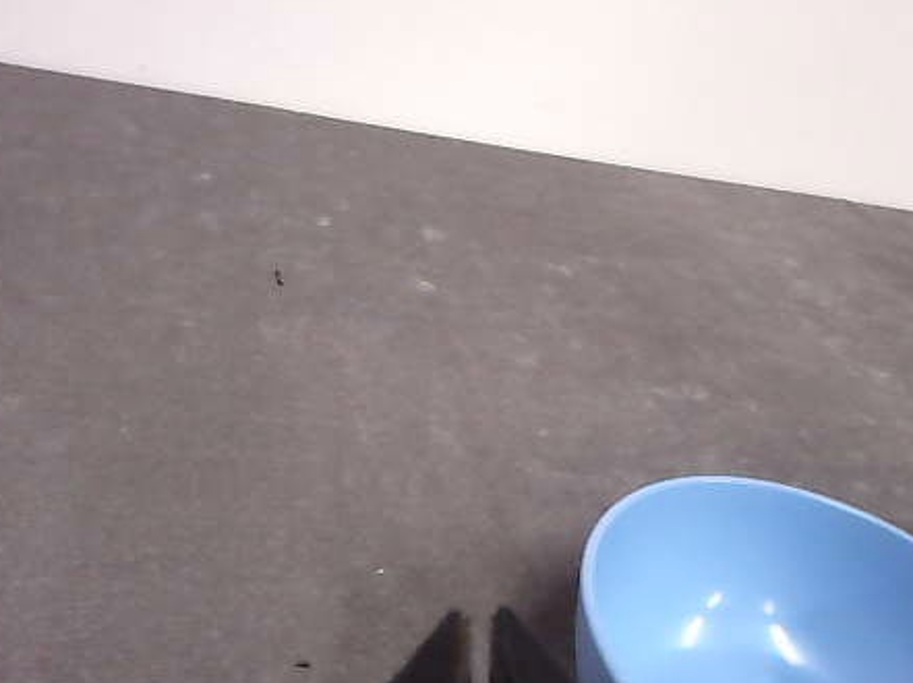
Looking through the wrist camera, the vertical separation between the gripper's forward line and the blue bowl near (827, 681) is 11 cm down.
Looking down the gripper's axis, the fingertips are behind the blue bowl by 14 cm.
